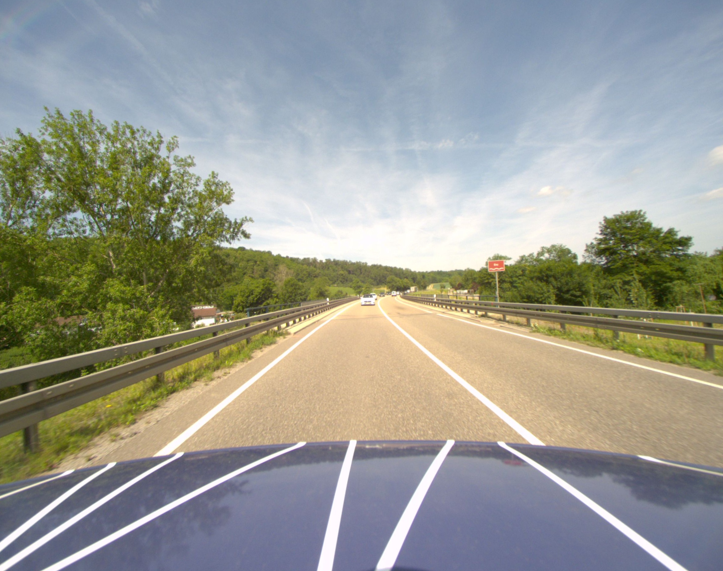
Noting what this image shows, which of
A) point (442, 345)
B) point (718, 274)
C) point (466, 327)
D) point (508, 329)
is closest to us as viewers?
point (442, 345)

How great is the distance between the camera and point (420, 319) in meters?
17.1

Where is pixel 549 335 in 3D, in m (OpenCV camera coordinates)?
(6.17, 1.67, 9.62)

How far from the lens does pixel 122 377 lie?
369 centimetres

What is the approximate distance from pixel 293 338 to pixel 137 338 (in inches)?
750

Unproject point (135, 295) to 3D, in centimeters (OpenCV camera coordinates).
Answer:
(-1771, 84, 2203)

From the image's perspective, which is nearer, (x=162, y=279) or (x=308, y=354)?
(x=308, y=354)

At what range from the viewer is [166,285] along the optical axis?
28.5 m

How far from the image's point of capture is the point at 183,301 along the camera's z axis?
26.2m

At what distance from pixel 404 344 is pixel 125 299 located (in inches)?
814

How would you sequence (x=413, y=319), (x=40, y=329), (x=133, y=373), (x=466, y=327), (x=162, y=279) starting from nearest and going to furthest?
(x=133, y=373) → (x=466, y=327) → (x=413, y=319) → (x=40, y=329) → (x=162, y=279)

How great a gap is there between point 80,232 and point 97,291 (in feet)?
17.4

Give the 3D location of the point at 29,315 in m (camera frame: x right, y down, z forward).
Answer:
(-20.11, 1.81, 16.75)

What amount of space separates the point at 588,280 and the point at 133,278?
177 ft

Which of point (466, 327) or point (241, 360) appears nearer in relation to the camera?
point (241, 360)

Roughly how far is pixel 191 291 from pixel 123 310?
425 inches

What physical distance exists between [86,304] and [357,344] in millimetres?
27245

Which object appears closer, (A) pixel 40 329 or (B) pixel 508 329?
(B) pixel 508 329

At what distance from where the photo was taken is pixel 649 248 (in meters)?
45.3

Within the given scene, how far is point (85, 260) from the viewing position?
23.5m

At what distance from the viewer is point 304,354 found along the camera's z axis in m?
8.01

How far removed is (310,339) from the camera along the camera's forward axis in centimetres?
1072

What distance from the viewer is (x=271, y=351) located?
8.69 metres
